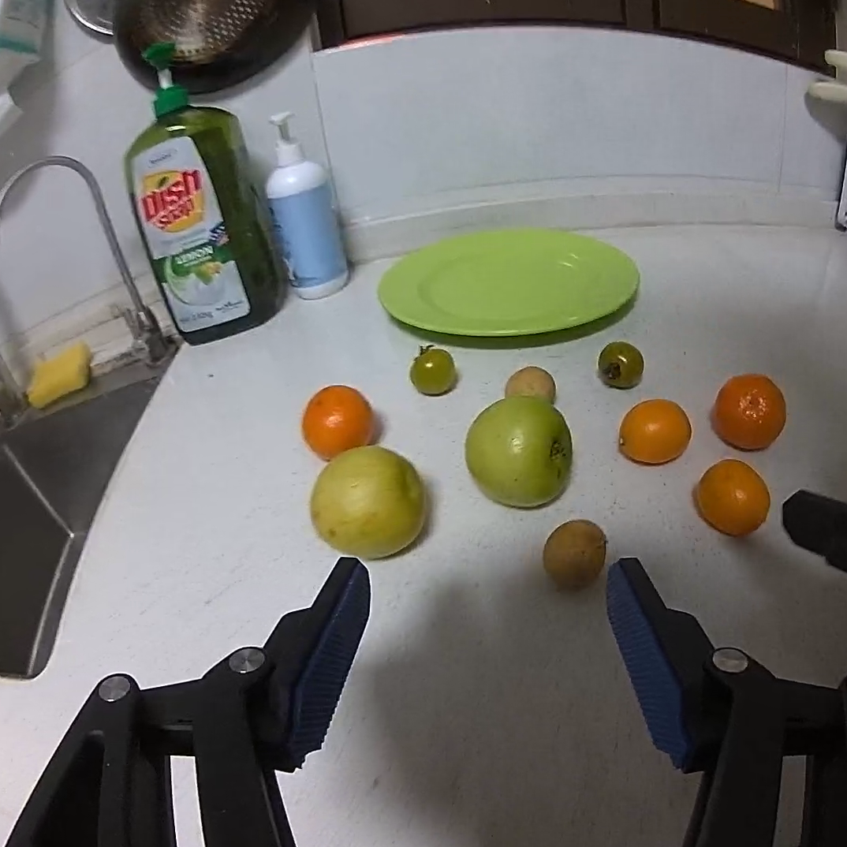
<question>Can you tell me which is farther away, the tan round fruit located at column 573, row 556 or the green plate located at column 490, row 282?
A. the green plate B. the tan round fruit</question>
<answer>A</answer>
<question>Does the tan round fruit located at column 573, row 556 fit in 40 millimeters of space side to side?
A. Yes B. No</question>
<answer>A</answer>
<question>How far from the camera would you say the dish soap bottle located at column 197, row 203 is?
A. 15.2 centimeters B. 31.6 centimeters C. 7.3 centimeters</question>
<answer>B</answer>
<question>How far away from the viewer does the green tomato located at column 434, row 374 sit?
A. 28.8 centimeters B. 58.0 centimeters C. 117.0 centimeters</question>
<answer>A</answer>
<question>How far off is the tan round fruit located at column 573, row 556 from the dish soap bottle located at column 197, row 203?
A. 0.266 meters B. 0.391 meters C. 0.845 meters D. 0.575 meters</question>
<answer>B</answer>
